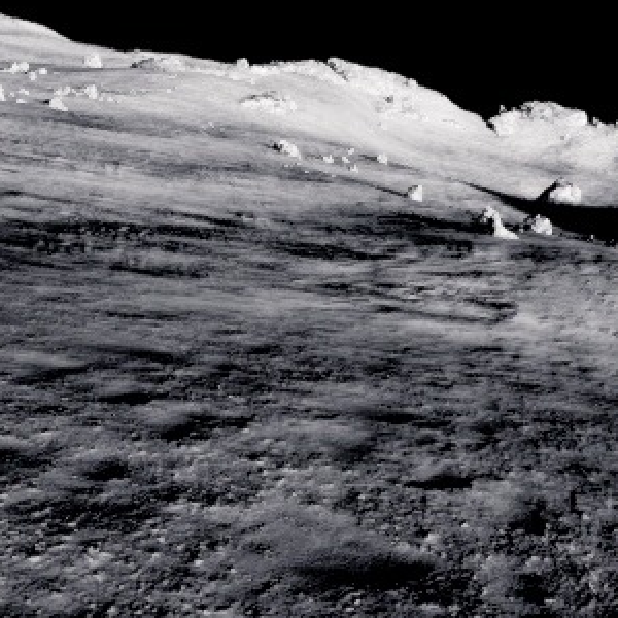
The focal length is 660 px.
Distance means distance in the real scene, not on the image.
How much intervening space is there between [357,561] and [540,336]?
14012 millimetres

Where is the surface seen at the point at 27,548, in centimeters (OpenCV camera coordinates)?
(-215, 181, 526)

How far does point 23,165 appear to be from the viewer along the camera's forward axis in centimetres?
3013

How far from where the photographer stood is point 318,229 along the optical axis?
95.3ft

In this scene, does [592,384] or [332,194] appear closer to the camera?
[592,384]

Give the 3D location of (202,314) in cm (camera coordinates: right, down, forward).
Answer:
(-217, 6, 1365)

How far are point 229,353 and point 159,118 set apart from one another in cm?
7039

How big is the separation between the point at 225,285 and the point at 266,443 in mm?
9134

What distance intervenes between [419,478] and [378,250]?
19.5m

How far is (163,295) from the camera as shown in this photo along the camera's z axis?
14420 millimetres

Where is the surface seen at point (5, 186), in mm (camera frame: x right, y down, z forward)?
(-11334, -4645, 24465)

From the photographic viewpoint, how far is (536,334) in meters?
18.7

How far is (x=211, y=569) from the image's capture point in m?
5.47

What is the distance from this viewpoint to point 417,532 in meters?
6.72

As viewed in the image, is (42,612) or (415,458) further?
(415,458)

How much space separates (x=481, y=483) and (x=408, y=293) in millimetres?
12818

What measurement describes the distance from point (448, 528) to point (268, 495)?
186 cm

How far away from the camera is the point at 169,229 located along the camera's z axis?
22750 mm

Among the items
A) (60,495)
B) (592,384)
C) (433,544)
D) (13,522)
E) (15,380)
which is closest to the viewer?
(13,522)

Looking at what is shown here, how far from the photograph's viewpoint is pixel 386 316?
17.2 metres

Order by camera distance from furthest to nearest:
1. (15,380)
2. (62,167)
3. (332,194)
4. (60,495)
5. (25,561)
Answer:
(332,194), (62,167), (15,380), (60,495), (25,561)

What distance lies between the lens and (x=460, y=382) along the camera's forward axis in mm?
12526

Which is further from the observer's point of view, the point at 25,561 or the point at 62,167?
the point at 62,167
